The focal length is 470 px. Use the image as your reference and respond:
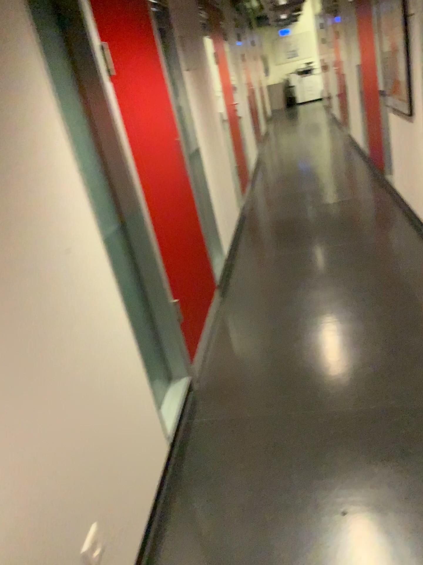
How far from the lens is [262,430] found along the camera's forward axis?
2037 mm

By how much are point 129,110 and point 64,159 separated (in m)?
0.77

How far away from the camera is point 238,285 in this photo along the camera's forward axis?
3447mm

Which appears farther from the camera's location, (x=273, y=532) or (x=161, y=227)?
(x=161, y=227)

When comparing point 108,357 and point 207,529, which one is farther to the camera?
point 207,529

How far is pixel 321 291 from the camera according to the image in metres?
3.07

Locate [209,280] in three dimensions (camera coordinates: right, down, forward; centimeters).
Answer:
(-1, 3, 325)

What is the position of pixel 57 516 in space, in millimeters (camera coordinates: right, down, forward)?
(-374, 585, 1146)

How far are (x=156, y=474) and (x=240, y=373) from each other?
800 mm

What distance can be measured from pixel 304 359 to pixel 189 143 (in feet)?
5.53

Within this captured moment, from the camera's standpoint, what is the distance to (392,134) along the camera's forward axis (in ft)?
12.8

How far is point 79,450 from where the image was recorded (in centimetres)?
128

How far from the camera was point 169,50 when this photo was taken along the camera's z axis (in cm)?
310

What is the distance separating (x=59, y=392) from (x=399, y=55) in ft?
10.7

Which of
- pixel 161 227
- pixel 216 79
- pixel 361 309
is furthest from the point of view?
pixel 216 79

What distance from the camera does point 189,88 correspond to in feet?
11.4

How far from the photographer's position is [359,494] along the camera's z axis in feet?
5.38

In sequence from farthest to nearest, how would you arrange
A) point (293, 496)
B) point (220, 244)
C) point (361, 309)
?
1. point (220, 244)
2. point (361, 309)
3. point (293, 496)

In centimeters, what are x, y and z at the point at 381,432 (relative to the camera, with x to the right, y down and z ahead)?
(68, 62, 188)

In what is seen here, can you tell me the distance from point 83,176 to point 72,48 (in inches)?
18.7

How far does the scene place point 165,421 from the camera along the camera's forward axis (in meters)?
2.06

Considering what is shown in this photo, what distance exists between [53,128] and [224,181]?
3.16m
